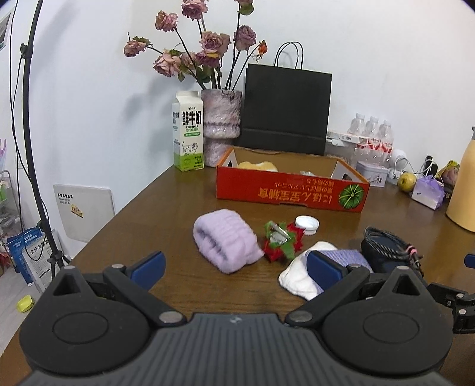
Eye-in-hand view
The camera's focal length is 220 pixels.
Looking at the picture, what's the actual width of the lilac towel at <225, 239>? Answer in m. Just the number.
0.073
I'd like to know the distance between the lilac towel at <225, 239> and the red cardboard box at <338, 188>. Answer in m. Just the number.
0.284
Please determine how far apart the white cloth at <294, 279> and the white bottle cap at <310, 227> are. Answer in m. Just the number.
0.130
